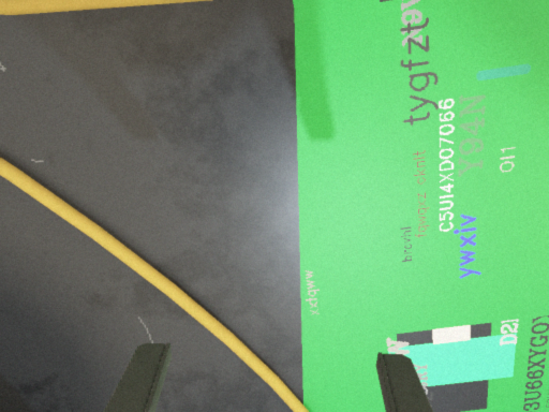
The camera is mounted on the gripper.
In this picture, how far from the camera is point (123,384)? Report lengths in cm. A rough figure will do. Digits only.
10
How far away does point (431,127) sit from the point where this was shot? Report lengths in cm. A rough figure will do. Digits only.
16
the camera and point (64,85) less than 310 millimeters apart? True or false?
True
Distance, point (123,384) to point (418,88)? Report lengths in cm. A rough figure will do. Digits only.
12
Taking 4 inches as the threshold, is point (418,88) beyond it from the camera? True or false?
True
